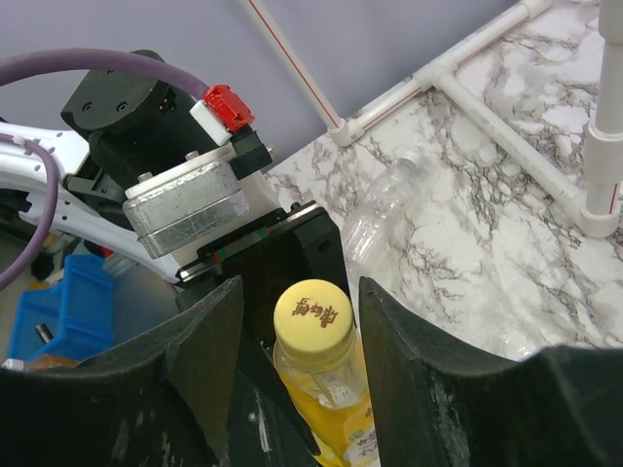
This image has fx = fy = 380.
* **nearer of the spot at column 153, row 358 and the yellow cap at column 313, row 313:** spot at column 153, row 358
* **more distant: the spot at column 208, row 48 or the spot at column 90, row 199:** spot at column 208, row 48
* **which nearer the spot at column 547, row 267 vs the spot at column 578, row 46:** spot at column 547, row 267
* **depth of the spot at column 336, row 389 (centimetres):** 16.2
